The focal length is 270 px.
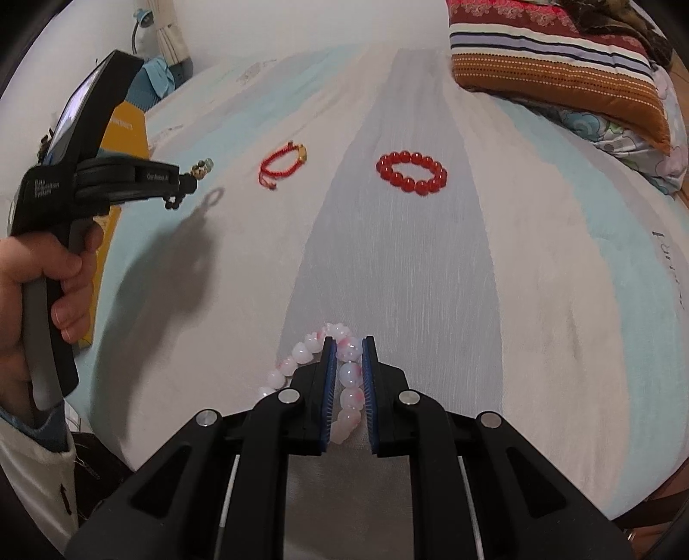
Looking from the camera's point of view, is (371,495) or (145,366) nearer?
(371,495)

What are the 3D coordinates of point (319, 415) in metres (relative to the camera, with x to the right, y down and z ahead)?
(-0.009, 0.039, 0.069)

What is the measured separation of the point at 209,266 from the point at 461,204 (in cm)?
23.3

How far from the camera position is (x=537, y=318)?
158mm

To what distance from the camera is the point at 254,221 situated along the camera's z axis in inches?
8.90

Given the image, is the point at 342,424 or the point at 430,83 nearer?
the point at 342,424

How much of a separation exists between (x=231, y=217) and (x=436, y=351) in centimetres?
21.2

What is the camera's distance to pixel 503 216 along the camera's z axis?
0.217m

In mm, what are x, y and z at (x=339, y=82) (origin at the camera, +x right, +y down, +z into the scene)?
(-31, -504, 537)

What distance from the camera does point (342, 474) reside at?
0.380 ft

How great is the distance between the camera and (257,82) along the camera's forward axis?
643 millimetres

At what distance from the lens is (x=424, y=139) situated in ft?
1.021

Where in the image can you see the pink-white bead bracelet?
[348, 378]

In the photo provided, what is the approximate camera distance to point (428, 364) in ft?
0.492

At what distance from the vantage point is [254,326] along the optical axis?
0.554ft

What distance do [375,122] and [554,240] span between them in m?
0.300

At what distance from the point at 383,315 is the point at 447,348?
0.152 ft

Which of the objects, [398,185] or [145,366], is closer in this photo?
[145,366]
